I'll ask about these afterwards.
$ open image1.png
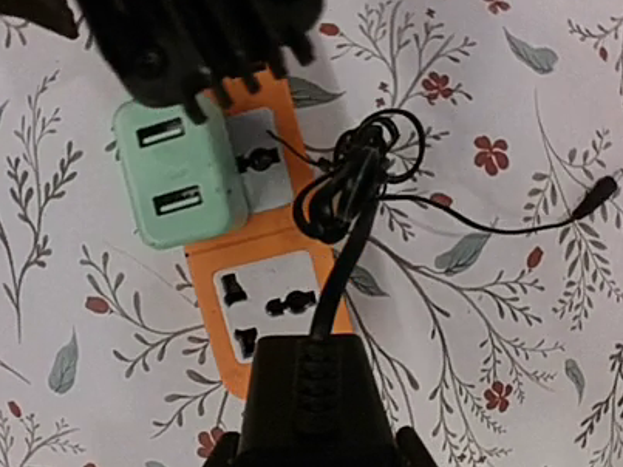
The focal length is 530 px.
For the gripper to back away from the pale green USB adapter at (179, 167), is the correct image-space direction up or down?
Down.
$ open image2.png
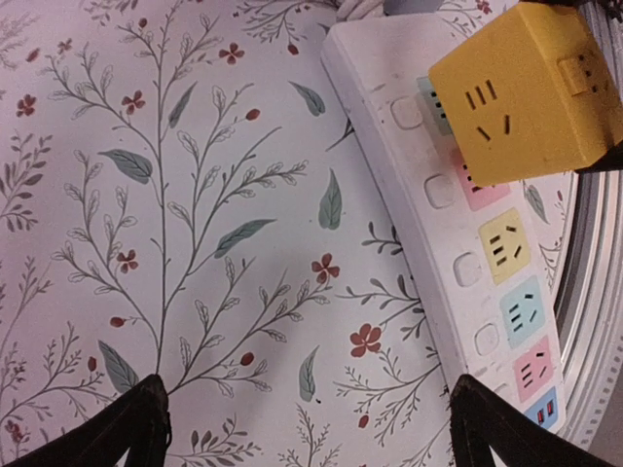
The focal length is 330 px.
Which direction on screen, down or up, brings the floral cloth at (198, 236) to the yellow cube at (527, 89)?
Up.
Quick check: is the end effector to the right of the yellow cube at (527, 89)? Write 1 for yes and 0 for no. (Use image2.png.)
0
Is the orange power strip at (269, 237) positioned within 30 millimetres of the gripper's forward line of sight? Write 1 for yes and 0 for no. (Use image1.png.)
1
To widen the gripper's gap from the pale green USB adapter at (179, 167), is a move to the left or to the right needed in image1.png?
Right.
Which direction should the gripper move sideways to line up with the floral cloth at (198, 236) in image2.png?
Left.
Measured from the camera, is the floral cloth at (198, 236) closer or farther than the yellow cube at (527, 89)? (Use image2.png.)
Farther.
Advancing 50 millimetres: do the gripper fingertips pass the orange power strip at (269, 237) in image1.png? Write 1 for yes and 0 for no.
0
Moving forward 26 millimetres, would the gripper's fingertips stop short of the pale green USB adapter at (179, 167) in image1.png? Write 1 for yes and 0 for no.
1
